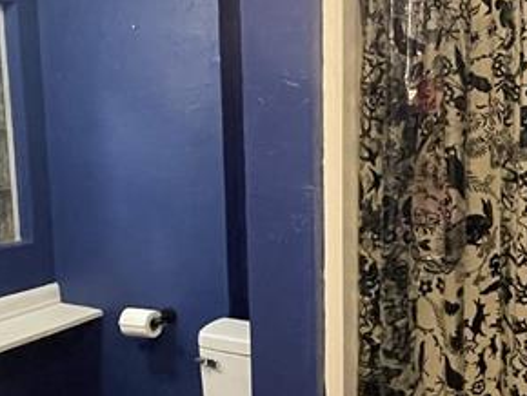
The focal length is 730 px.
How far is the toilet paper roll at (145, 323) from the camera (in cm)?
241.0
